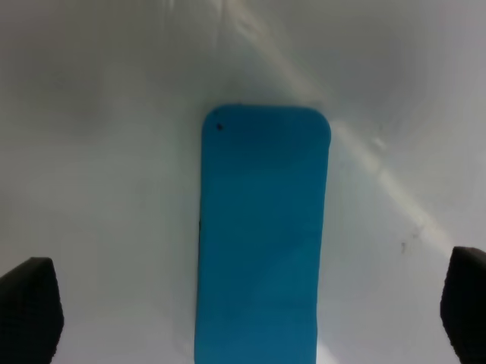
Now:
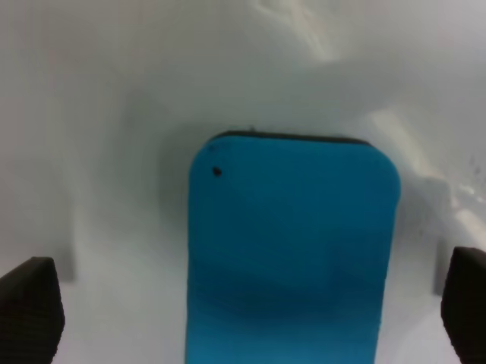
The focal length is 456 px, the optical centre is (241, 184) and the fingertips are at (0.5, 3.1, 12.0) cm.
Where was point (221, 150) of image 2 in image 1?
[221, 113]
